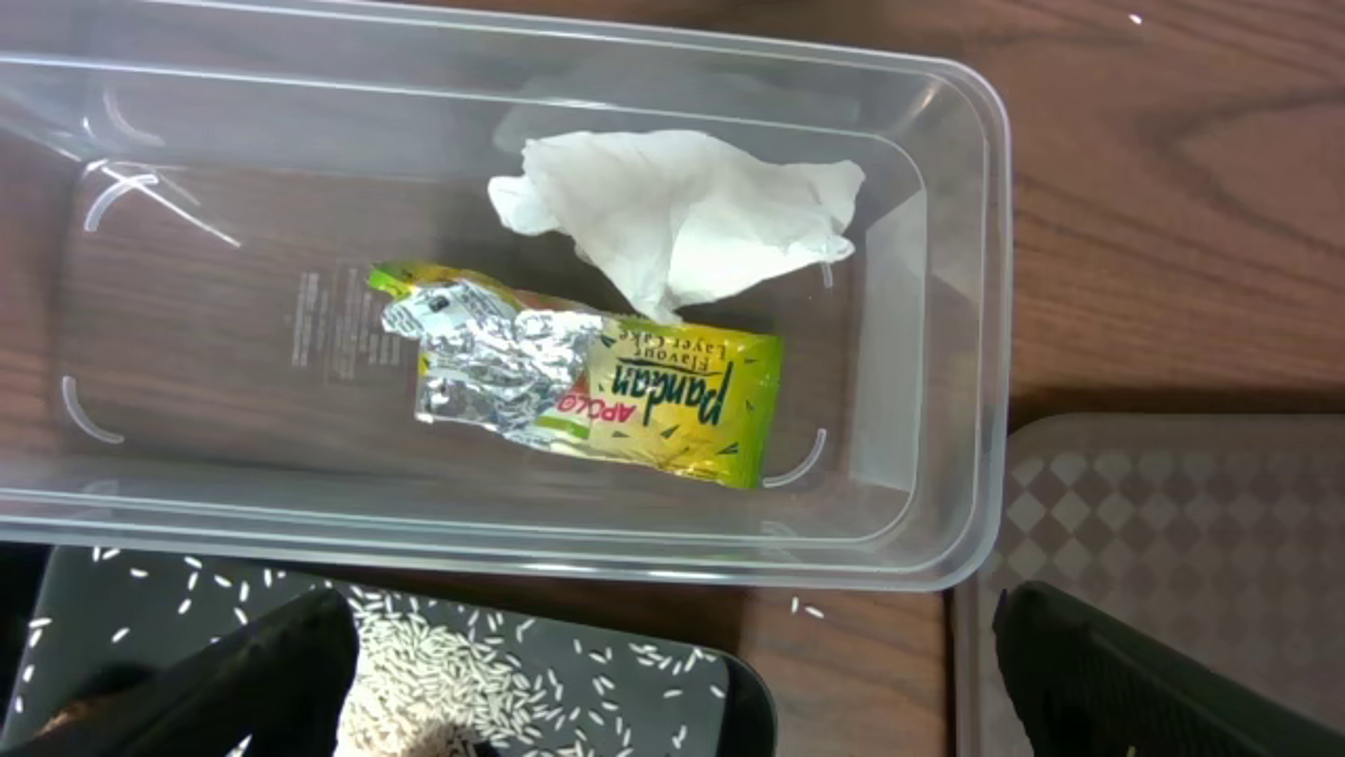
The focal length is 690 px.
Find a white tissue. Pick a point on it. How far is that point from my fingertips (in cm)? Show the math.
Where the fingertips would meet: pixel (671, 622), depth: about 9.5 cm
White tissue: pixel (694, 219), depth: about 20.7 cm
Ahead = object depth - fingertip depth = 20.7 - 9.5 = 11.2 cm
Right of the fingertips: about 0.6 cm
Down from the fingertips: about -8.2 cm
Total distance = sqrt(ahead^2 + right^2 + down^2) = sqrt(11.2^2 + 0.6^2 + (-8.2)^2) = 13.9 cm
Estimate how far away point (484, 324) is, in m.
0.216
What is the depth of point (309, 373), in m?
0.255
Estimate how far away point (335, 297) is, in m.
0.257
